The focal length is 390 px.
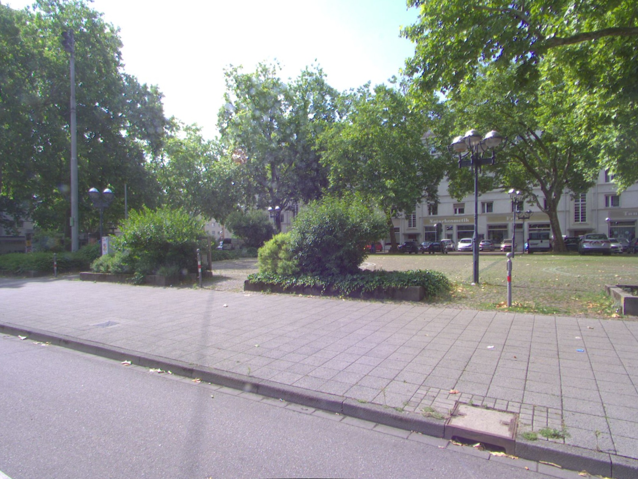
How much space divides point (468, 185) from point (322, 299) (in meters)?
36.1

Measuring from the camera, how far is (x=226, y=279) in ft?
43.2

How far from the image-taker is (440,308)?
7.70 meters

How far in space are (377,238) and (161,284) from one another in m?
7.17

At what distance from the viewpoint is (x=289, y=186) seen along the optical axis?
45.2m

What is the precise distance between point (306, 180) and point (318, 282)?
39561 millimetres

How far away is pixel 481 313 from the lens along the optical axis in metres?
7.17

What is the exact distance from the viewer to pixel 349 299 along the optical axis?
8.85 m

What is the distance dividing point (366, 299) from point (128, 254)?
884 cm

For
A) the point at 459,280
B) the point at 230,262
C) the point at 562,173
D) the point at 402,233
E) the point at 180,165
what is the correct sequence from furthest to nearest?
the point at 402,233 > the point at 180,165 > the point at 562,173 > the point at 230,262 > the point at 459,280

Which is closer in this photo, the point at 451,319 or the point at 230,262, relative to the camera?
the point at 451,319

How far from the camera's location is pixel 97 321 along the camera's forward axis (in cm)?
714

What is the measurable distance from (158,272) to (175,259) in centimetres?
90

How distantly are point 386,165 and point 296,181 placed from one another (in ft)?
38.7

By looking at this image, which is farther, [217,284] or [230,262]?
[230,262]

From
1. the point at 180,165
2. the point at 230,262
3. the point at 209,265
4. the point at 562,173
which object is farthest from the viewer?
the point at 180,165

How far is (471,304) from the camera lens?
8077 mm

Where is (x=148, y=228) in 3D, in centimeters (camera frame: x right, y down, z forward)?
(-565, -35, 1275)

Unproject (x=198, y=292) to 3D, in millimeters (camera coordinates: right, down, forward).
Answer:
(-3305, 1394, 10582)

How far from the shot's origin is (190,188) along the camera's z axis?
1993 inches

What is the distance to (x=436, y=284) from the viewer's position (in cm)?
877

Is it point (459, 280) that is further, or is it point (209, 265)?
point (209, 265)

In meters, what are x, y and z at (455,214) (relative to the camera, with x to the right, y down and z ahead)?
(20.25, -3.52, 58.89)
